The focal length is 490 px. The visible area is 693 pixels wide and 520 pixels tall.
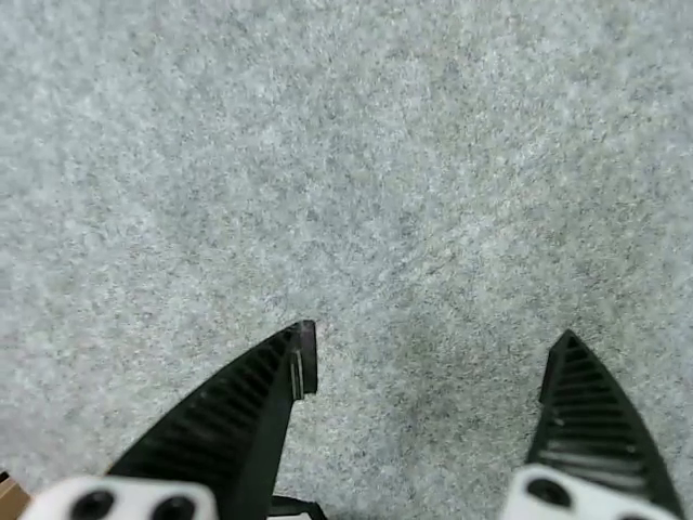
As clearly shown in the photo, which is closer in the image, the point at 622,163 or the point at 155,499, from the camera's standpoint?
the point at 155,499

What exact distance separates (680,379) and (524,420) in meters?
0.063

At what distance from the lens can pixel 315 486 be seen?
193 mm

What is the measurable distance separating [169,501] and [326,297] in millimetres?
115

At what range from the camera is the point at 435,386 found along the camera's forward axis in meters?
0.189

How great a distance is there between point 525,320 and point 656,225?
5.9 cm

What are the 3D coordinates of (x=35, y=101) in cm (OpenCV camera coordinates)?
(-10.5, -5.4, 17.3)

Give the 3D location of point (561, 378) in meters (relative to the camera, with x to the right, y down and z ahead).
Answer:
(0.048, 0.026, 0.104)

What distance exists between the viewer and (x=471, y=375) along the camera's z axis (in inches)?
7.42

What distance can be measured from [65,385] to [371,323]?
0.395 feet

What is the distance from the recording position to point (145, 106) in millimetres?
173

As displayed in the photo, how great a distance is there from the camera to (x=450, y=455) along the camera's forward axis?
193mm

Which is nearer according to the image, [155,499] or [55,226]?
[155,499]

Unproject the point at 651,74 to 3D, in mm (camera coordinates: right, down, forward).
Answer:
(112, -64, 175)

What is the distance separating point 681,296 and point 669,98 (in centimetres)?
7.3

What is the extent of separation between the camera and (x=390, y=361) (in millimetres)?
187

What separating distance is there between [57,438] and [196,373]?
0.205ft

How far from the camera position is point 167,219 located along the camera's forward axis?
179mm

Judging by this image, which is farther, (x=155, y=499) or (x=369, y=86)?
(x=369, y=86)

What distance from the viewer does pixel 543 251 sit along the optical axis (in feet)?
0.599

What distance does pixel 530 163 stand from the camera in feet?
0.584
